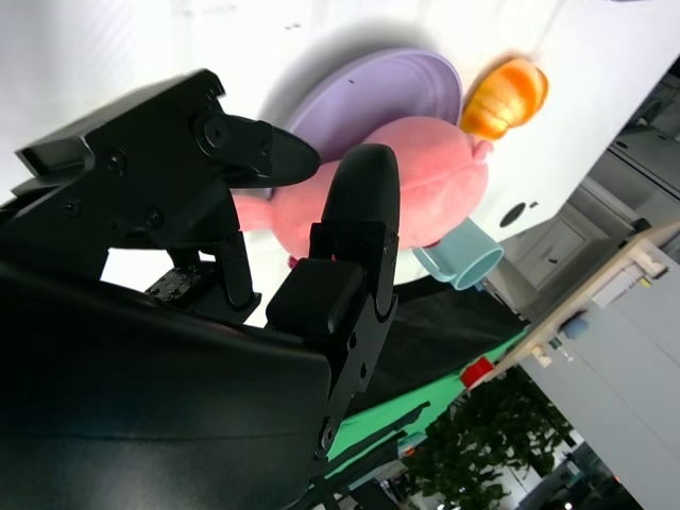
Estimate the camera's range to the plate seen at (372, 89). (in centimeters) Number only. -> 33.2
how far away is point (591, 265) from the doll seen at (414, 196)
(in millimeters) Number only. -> 1995
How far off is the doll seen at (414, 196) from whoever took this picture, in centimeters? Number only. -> 31.0
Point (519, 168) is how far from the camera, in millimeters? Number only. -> 613
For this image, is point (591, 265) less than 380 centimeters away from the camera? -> Yes
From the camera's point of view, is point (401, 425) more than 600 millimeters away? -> Yes
